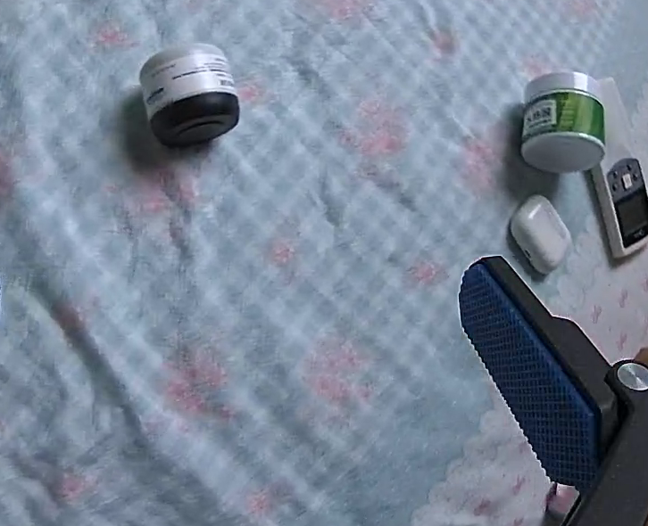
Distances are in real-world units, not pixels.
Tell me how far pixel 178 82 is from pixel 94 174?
0.08 m

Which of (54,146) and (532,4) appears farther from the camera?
(532,4)

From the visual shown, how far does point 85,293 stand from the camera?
0.32 meters

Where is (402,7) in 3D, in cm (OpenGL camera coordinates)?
(7.2, 20.9, -42.2)

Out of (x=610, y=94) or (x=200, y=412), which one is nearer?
(x=200, y=412)

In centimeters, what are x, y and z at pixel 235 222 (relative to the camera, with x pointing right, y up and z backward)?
(-5.8, 2.7, -36.0)

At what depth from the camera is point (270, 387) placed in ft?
1.19

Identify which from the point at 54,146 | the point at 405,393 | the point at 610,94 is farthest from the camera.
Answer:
the point at 610,94

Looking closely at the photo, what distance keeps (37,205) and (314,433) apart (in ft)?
0.79

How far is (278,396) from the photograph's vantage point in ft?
1.19

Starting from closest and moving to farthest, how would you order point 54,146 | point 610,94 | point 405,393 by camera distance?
point 54,146 → point 405,393 → point 610,94

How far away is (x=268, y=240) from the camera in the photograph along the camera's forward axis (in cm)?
36.8

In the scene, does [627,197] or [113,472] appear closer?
[113,472]

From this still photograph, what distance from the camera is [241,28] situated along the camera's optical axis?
36.7 cm

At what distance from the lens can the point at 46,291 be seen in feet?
1.02

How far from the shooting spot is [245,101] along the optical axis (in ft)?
1.20

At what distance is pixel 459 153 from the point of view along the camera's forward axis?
432 millimetres

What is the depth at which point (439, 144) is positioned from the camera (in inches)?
16.75

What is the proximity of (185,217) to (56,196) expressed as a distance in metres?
0.08

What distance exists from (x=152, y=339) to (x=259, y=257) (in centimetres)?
8.9

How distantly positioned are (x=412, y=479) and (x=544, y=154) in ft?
0.91

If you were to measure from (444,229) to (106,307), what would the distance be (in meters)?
0.25

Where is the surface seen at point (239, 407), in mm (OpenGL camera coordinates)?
(-52, -98, -353)
